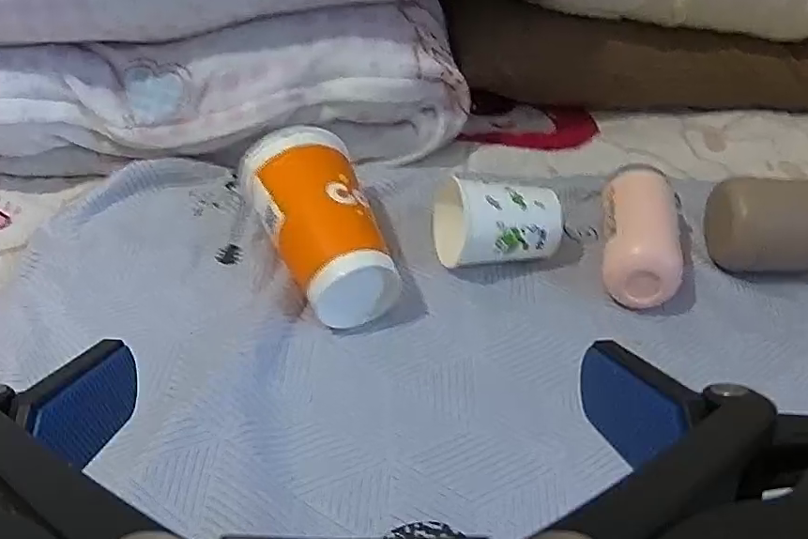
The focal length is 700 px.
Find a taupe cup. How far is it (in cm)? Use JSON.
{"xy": [771, 225], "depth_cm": 47.3}
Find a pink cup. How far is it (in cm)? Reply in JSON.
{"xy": [639, 238], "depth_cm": 47.0}
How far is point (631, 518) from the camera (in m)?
0.065
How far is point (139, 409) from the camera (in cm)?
40.2
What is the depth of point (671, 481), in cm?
7.1
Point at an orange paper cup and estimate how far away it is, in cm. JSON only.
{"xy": [325, 223], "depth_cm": 46.2}
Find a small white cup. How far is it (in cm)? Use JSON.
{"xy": [497, 223], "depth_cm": 48.4}
